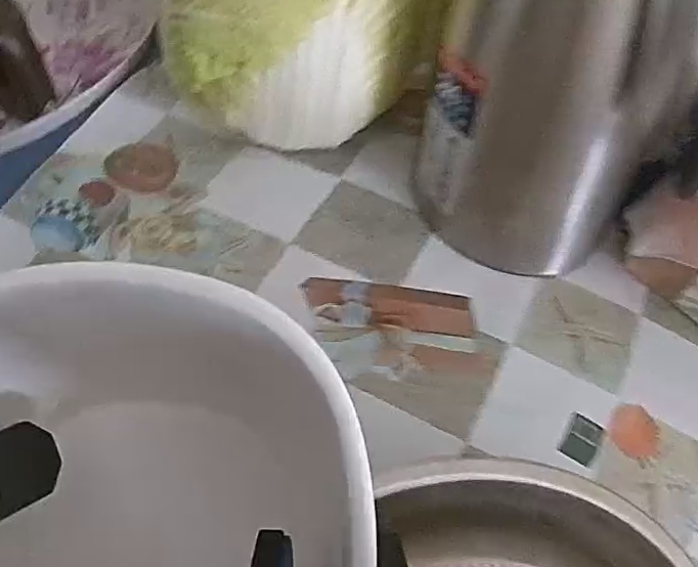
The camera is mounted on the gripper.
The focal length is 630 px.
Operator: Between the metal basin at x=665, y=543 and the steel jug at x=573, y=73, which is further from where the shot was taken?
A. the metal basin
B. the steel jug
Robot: B.
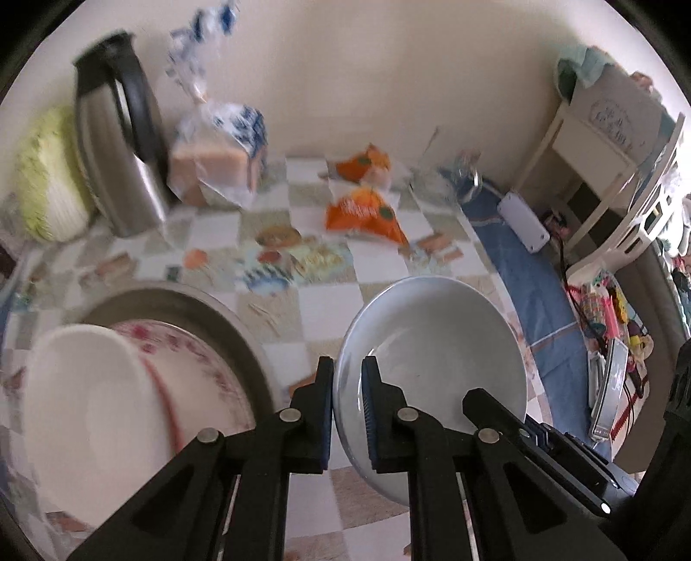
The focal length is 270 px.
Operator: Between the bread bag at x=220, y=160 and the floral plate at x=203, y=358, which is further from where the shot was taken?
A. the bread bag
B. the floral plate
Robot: A.
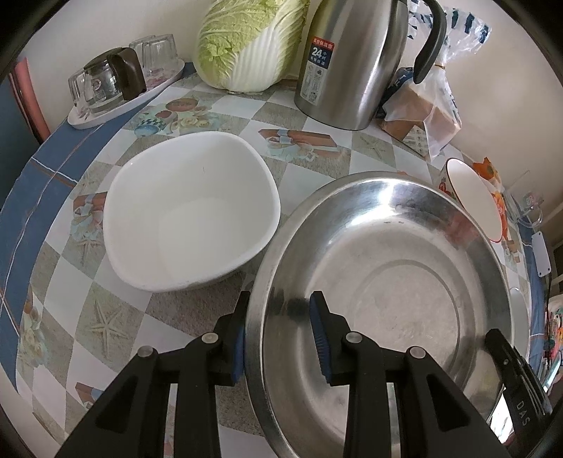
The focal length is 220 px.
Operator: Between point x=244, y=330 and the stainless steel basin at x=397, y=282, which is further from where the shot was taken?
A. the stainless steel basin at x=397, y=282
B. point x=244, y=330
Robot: A.
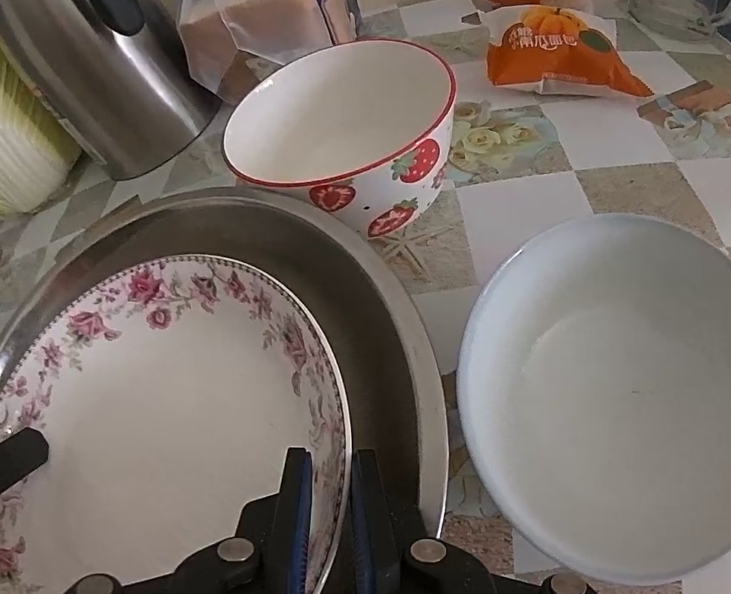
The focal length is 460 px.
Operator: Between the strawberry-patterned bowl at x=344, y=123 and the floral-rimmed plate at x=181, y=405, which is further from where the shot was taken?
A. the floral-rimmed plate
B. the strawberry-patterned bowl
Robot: B.
